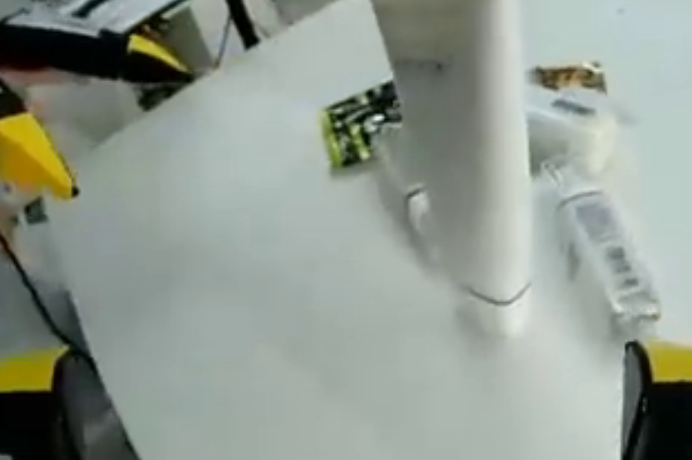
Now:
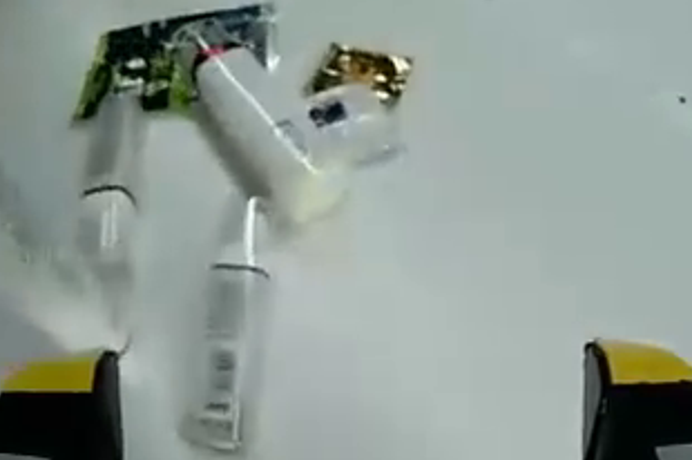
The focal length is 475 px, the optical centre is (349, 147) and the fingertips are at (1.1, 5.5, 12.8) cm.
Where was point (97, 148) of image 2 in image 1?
[394, 171]
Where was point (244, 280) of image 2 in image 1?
[595, 200]
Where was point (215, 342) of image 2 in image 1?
[600, 245]
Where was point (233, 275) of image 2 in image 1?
[584, 201]
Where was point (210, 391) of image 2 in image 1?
[616, 276]
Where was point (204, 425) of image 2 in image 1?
[623, 301]
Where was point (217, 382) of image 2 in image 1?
[618, 268]
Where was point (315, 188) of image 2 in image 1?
[599, 143]
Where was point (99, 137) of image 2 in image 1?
[391, 164]
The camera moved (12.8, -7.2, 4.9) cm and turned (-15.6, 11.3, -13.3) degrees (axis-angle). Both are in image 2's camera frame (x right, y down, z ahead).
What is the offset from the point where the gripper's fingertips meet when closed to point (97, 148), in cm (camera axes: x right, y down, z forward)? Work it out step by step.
Match in image 1: (394, 171)
Lens distortion: too large to triangulate
Estimated depth ≈ 25.4 cm
Right of the camera ≈ -15.0 cm
Down from the camera ≈ 0.0 cm
Offset = (right, down, depth) - fingertips = (-15.0, 0.0, 25.4) - (1.1, 5.5, 12.8) = (-16.1, -5.5, 12.6) cm
Between the fingers? no
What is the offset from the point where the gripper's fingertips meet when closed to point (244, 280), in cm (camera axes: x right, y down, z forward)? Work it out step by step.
Match in image 1: (595, 200)
Lens distortion: too large to triangulate
Estimated depth ≈ 20.2 cm
Right of the camera ≈ -4.7 cm
Down from the camera ≈ 5.9 cm
Offset = (right, down, depth) - fingertips = (-4.7, 5.9, 20.2) - (1.1, 5.5, 12.8) = (-5.8, 0.4, 7.4) cm
Between the fingers? no
